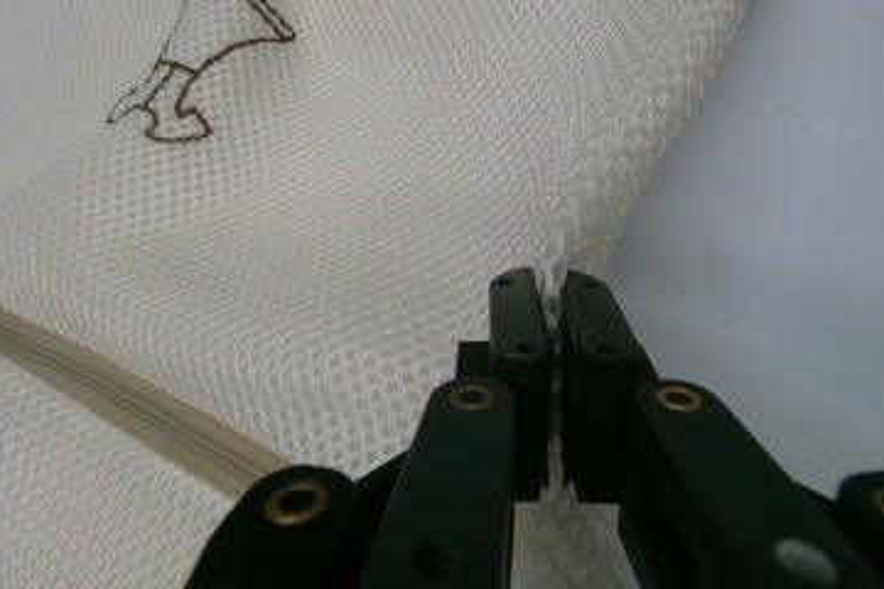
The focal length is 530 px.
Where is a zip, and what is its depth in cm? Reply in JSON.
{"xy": [114, 393], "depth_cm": 16.3}
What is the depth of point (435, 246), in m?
0.170
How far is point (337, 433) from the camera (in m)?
0.130
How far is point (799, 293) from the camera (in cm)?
13.8
